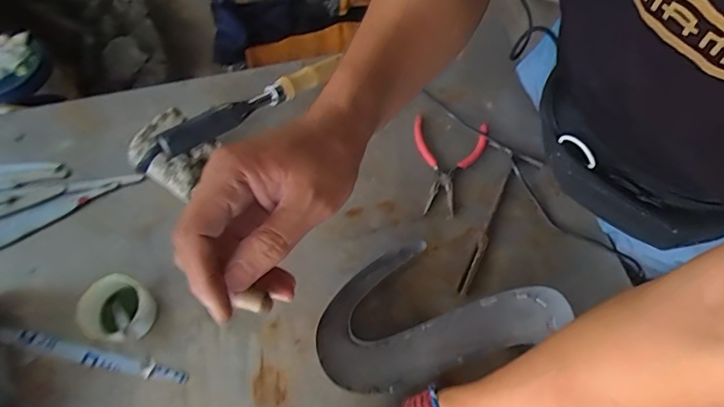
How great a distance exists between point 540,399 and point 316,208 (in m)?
0.232

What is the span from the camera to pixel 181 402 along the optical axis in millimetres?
500

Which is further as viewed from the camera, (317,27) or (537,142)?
(317,27)

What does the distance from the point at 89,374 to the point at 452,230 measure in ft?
1.498

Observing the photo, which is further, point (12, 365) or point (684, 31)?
point (12, 365)

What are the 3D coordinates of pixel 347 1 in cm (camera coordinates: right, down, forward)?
(-3.0, -41.6, 94.0)

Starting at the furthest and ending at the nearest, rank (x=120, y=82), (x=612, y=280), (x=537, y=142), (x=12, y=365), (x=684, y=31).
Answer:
(x=120, y=82) > (x=537, y=142) > (x=612, y=280) > (x=12, y=365) > (x=684, y=31)

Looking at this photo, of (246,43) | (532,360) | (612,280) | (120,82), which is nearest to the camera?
(532,360)

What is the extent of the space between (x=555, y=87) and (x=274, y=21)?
0.656 m

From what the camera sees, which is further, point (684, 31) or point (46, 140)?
point (46, 140)

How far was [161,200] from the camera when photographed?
1.945 feet

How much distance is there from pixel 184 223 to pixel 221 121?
35.4 cm

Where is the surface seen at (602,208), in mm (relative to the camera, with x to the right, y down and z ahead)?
(277, 5, 526)

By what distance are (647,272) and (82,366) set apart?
0.686 m

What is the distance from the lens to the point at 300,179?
25.4cm

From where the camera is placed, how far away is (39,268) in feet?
1.821

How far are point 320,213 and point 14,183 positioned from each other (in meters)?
0.532

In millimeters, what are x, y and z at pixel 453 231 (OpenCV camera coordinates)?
(120, 36, 598)

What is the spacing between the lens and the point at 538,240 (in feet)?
1.978

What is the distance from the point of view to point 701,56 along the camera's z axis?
244 mm

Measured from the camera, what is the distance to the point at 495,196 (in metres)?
0.609

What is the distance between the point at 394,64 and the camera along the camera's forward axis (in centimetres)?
33.6

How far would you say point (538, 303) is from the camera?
0.558m
